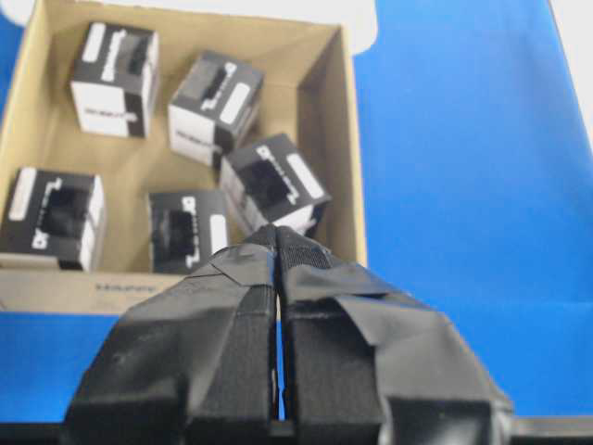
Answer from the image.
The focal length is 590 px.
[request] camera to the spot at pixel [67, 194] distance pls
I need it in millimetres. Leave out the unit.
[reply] 341
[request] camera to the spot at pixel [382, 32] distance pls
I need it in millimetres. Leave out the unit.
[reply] 503
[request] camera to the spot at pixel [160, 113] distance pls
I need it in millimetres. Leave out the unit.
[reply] 437
